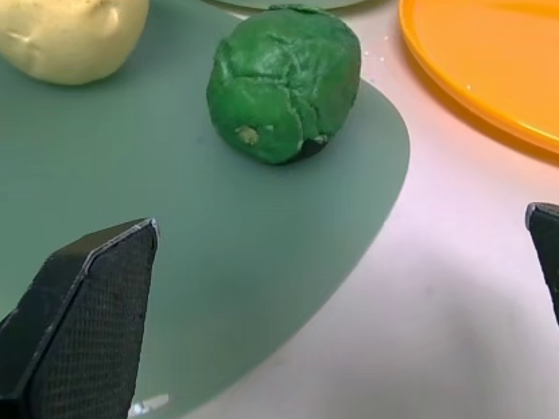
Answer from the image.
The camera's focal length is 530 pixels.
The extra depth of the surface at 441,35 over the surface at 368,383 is thirteen centimetres.
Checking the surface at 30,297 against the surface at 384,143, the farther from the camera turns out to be the surface at 384,143.
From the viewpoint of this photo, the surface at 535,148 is twenty-three centimetres away.
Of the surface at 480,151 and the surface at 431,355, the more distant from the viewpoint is the surface at 480,151.
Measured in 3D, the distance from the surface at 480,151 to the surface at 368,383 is twelve centimetres.
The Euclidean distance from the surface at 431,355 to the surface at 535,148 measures twelve centimetres.
